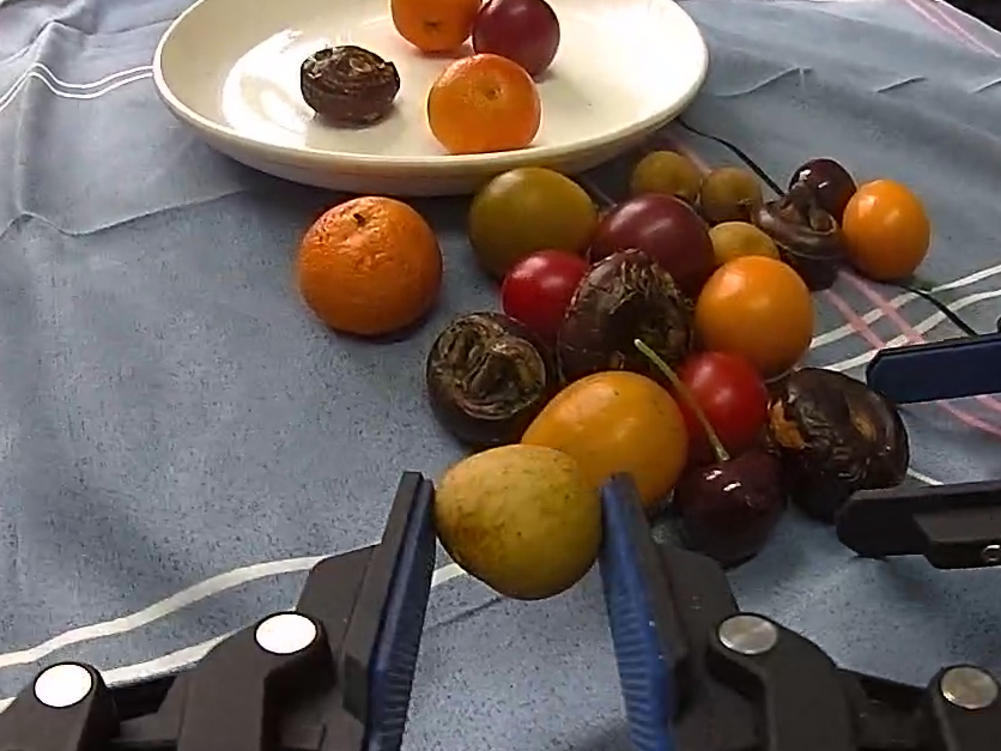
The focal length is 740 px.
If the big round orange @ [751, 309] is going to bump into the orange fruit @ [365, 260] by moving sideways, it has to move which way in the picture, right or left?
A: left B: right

A

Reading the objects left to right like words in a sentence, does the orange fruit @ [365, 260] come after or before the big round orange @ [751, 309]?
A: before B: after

A

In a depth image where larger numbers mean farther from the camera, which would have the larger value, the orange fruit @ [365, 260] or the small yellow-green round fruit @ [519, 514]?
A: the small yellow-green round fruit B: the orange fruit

B

